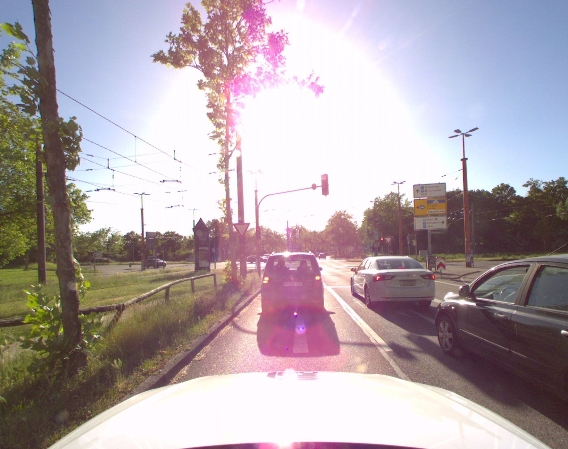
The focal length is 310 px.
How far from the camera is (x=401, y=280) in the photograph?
8.09m

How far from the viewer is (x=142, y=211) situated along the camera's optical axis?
2054 inches

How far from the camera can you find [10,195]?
28.7 meters

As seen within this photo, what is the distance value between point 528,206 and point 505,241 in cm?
900

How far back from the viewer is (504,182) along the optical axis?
68.3 meters

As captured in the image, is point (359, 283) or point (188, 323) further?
point (359, 283)

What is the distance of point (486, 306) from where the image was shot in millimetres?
3636

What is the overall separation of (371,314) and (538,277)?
15.7ft

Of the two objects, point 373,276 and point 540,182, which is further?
point 540,182

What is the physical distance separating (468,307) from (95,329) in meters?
4.79

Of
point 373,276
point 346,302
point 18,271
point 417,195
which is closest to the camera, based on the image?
point 373,276

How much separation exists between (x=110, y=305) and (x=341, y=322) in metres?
4.60

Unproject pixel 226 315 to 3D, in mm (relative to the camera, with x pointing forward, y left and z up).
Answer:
(7253, 1380, -2141)

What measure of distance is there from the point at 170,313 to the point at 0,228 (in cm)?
3208

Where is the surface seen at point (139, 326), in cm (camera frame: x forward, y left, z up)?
(502, 237, -166)

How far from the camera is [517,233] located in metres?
62.4

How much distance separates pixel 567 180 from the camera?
61.0 meters

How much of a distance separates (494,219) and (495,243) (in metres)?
7.05

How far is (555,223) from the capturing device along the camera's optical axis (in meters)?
58.7

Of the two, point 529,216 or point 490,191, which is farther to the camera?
point 490,191

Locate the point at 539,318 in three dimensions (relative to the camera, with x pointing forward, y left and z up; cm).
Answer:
(289, -246, -90)

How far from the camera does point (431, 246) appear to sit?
229 ft

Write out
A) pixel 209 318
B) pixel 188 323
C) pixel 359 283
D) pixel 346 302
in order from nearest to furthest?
pixel 188 323, pixel 209 318, pixel 346 302, pixel 359 283
